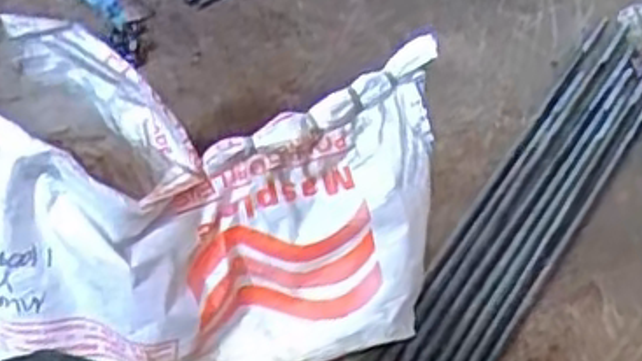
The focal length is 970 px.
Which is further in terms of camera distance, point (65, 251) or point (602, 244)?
point (602, 244)

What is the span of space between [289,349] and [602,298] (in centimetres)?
35.0

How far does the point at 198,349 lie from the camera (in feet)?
2.77

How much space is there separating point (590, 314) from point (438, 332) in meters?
0.17

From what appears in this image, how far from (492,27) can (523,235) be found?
0.37 meters

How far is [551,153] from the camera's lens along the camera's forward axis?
115.1 cm

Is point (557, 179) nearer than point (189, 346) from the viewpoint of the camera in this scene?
No

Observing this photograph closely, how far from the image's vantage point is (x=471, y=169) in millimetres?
1101

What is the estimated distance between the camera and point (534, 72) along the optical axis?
127.1 centimetres

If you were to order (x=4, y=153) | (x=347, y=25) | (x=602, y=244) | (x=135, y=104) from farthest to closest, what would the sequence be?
(x=347, y=25)
(x=602, y=244)
(x=135, y=104)
(x=4, y=153)

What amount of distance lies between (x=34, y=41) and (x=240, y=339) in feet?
1.02

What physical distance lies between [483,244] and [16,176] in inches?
20.11

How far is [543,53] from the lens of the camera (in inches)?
51.17

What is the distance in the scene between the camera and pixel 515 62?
1.28 m

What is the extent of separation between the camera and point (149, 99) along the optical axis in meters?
0.80

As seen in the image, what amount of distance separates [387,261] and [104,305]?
250mm

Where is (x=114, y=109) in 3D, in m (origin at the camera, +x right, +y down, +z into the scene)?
(-0.172, -0.059, 0.800)

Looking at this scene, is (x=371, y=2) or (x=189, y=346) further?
(x=371, y=2)

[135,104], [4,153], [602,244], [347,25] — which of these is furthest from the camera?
[347,25]

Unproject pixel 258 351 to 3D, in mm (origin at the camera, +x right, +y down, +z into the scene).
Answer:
(-56, 151, 863)

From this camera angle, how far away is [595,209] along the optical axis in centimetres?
109.7

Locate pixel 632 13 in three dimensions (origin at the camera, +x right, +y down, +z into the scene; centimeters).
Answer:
(41.6, -22.4, 133.7)

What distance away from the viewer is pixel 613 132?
1190mm
